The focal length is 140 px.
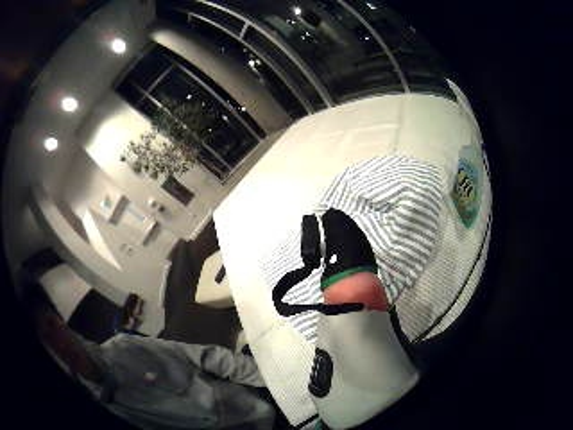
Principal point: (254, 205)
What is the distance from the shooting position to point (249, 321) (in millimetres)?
257

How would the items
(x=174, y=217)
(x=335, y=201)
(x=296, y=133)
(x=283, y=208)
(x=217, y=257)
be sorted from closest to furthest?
(x=335, y=201) → (x=283, y=208) → (x=296, y=133) → (x=217, y=257) → (x=174, y=217)

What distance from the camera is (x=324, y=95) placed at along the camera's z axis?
1651 mm

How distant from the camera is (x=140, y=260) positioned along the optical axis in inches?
96.56

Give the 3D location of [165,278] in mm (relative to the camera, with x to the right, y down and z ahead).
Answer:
(-1889, 1565, 2409)

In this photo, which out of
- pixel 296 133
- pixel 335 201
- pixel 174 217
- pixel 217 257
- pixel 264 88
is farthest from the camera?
pixel 174 217

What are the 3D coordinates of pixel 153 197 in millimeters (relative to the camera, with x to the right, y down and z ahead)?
(-2139, -162, 2518)

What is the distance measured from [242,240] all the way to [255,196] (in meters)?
0.24

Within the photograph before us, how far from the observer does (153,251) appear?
2.87 meters

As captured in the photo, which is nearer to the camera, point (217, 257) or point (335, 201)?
point (335, 201)

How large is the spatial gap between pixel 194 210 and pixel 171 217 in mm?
560

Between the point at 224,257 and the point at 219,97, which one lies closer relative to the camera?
the point at 224,257

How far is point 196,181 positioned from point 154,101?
2.11m

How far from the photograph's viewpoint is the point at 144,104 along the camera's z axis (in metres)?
2.04

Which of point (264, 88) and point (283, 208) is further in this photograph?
point (264, 88)

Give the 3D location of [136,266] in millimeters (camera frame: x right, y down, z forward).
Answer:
(-2567, 1330, 2276)

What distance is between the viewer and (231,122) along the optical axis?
3.02 m

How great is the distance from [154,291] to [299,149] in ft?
10.70

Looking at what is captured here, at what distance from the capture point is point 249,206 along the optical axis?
62.1 centimetres

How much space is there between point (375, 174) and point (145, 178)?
3294mm

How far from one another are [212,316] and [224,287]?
67.6 cm

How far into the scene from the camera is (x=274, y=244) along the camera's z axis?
0.36 m

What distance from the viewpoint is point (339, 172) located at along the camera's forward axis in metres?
0.33
